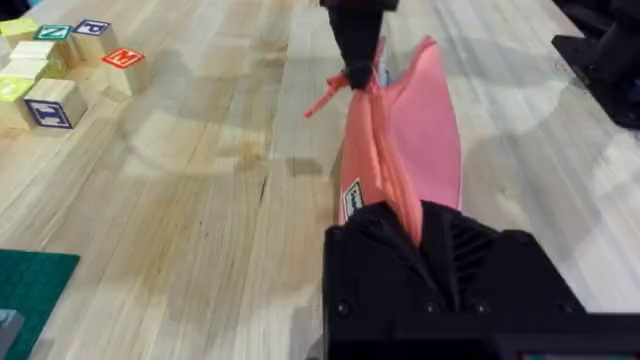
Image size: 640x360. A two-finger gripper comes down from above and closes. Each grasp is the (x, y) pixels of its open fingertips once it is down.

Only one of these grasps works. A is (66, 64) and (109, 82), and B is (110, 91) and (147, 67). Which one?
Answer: B

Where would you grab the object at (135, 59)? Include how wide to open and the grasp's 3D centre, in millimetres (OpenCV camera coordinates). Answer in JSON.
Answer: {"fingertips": [[89, 83], [166, 73]], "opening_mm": 71, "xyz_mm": [-187, -105, 362]}

